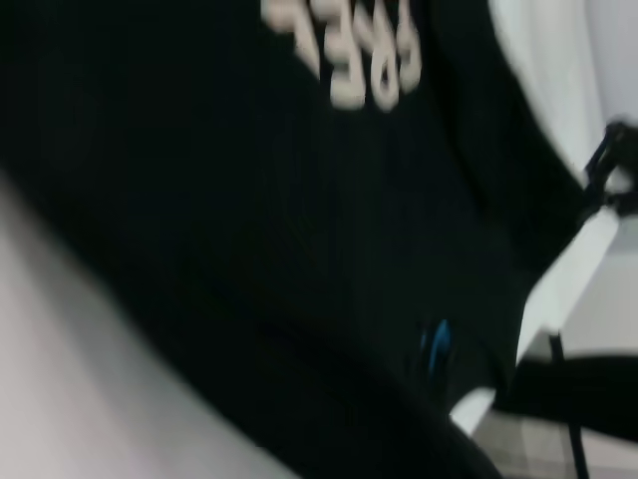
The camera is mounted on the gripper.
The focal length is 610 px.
Operator: Give me the range from the camera to the point at x=602, y=78.
Robot: 31.4 inches
Operator: Checking: how far is the point at x=592, y=99 from my camera right now?
Robot: 30.6 inches
Operator: Please report the distance between the lens and the point at x=605, y=75.
Robot: 31.3 inches
Operator: Tell me whether the point at x=621, y=40 is closer to the camera than the point at x=549, y=29. True or false?
Robot: false
Operator: Which of the point at x=575, y=96 or the point at x=42, y=412 is the shorter distance from the camera?
Robot: the point at x=42, y=412
